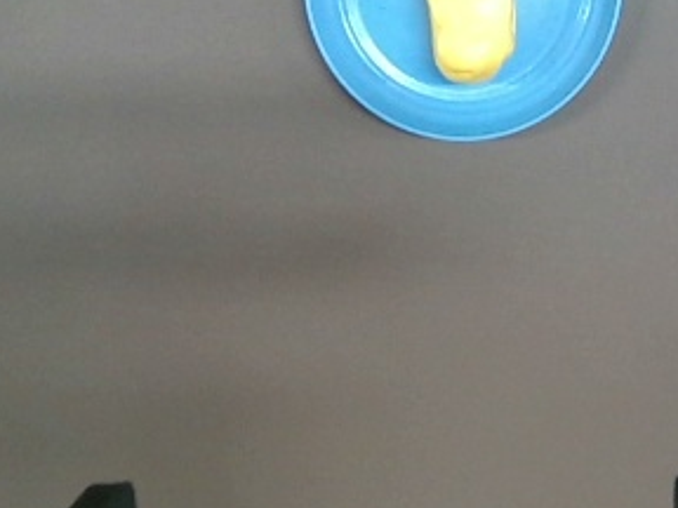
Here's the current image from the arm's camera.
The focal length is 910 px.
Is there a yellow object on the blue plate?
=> Yes
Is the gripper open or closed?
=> Open
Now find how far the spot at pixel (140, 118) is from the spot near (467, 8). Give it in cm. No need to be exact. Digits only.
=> 24
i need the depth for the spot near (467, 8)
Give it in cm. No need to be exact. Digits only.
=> 52
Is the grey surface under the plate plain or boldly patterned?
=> Plain
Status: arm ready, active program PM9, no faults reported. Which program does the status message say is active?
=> PM9
